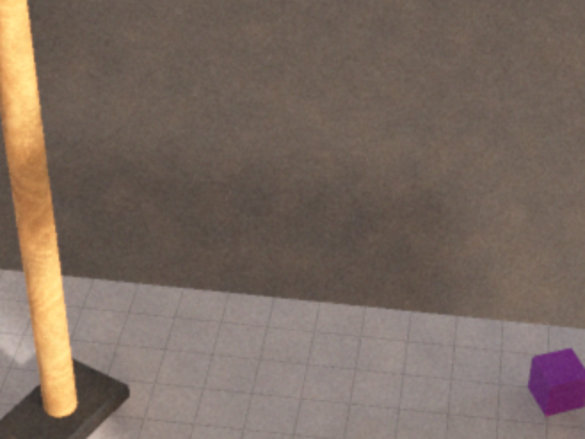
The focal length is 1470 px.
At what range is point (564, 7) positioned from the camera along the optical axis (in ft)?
9.153

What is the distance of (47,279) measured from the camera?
925mm

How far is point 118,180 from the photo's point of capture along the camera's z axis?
2.356 meters

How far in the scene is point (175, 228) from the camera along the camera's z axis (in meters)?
2.264

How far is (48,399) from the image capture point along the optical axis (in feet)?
3.255

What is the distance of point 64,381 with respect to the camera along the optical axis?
38.71 inches
